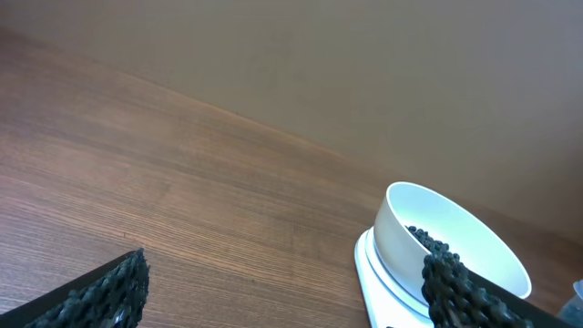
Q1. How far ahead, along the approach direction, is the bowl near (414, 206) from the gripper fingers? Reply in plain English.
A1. Ignoring sideways offset, the bowl is ahead of the fingertips along the tool axis by 10.4 in.

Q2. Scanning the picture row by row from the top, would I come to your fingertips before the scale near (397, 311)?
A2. Yes.

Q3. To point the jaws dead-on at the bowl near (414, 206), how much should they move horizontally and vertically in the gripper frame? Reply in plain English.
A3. The sideways and vertical offset from the gripper's axis to the bowl near (414, 206) is 6.5 in right and 6.1 in down.

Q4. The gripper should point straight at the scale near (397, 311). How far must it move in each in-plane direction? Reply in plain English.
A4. To point right at the scale near (397, 311), I need to shift 4.3 in right and 7.8 in down.

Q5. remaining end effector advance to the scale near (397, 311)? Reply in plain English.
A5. The remaining forward travel before the fingers are even with the scale near (397, 311) is 5.3 in.

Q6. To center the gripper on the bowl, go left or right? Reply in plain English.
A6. The side of the gripper that the bowl is on is the right.

